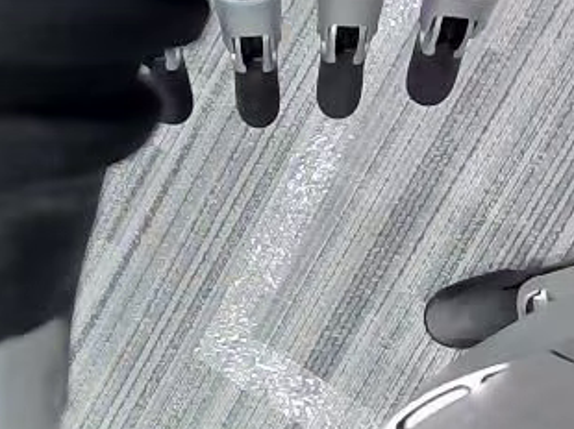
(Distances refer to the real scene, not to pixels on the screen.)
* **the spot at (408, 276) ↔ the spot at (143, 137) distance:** 22 inches
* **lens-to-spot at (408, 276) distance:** 23 inches
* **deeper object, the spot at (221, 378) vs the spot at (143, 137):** the spot at (221, 378)
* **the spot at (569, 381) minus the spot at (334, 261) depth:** -18 inches
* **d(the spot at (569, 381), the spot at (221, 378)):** 20 inches
